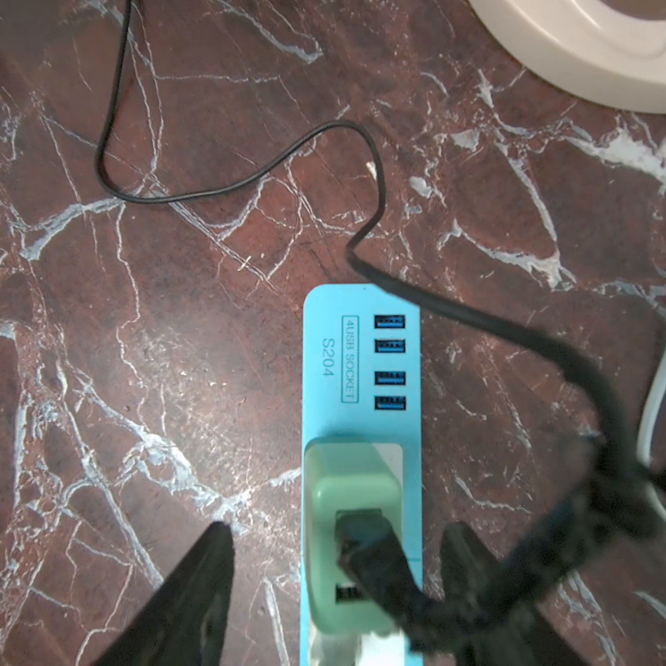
the light-blue power strip at (x=361, y=358)/the pale green adapter at (x=355, y=479) closer to jaws:
the pale green adapter
